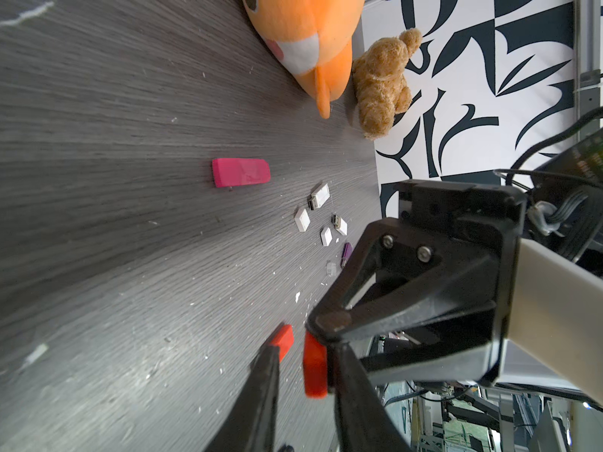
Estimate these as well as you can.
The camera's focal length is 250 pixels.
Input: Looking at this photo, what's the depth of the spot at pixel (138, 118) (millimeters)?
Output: 125 mm.
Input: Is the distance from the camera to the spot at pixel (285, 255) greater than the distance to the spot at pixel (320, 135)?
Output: Nope.
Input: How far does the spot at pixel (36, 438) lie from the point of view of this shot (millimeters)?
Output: 91 mm.
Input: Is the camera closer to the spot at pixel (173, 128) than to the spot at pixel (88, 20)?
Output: Nope.
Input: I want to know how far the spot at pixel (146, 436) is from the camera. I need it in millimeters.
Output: 124 mm.
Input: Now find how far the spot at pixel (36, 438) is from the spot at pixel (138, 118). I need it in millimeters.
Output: 125 mm.
